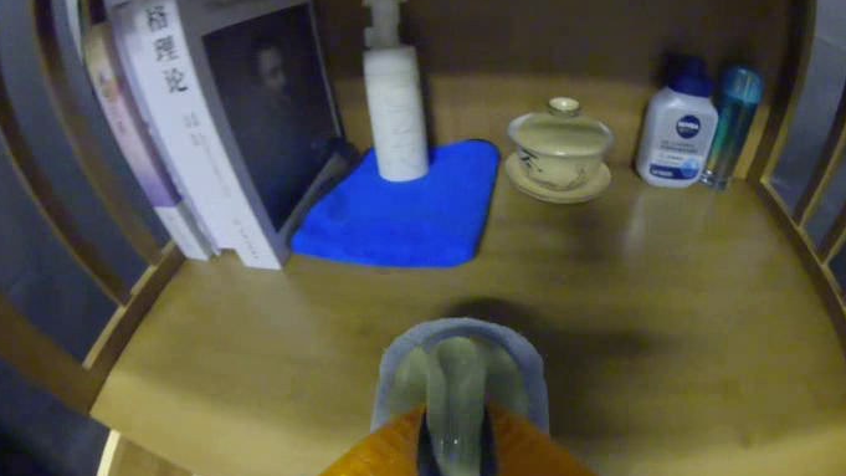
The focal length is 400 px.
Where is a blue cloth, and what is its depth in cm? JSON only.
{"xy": [380, 224], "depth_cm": 27.7}
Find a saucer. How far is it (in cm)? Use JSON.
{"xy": [590, 190], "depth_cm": 30.4}
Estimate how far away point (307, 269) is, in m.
0.28
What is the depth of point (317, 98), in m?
0.31
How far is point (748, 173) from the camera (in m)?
0.33
